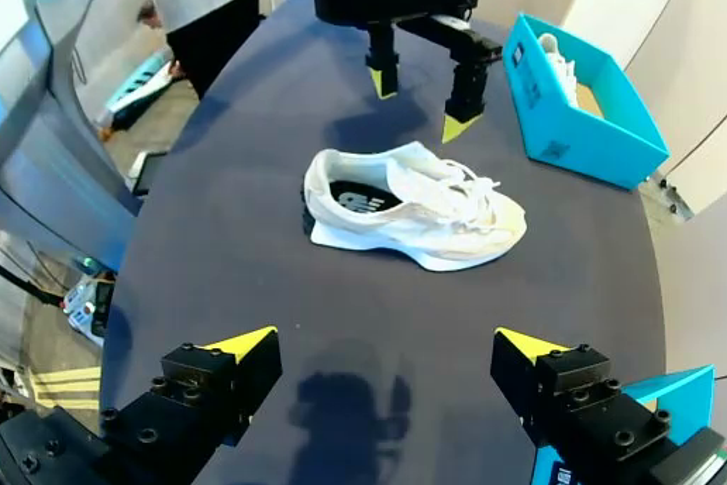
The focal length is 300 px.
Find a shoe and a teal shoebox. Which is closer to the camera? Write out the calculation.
Shoe: at (416, 203), depth ~ 29.9 cm
Teal shoebox: at (607, 138), depth ~ 39.5 cm
Compare the depths: 29.9 < 39.5
Closer: shoe
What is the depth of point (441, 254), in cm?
35.2
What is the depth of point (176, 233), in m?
0.359
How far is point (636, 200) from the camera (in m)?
0.491
